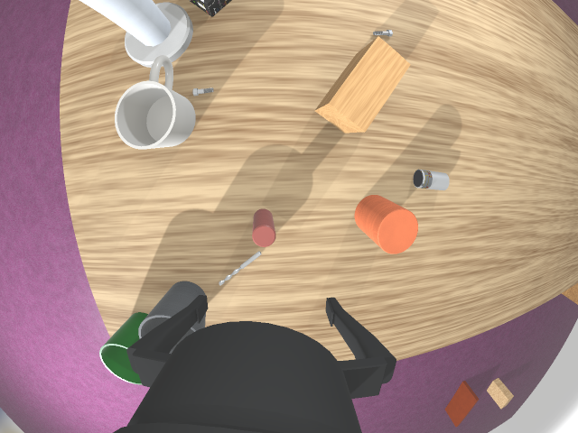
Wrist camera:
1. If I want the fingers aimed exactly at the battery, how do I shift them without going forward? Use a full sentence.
The gripper is lined up with the battery once it moves 21.3 cm to the right and 8.6 cm up.
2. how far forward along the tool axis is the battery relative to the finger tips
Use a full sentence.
Projected onto the approach axis, the distance from the fingertips to the battery comes to 16.8 cm.
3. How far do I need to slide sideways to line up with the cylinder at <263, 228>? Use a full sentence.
The TCP must translate sideways to align with the cylinder at <263, 228>, by 0.9 cm to the left.
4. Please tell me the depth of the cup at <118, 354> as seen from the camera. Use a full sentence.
The cup at <118, 354> appears at a camera distance of 31.8 cm.
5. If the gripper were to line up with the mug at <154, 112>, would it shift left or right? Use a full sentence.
To grasp the mug at <154, 112>, the jaws have to slide left.
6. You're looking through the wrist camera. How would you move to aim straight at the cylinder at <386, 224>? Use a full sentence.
Aligning the claw with the cylinder at <386, 224> in the gripper's own frame takes 12.5 cm to the right and 3.4 cm up.
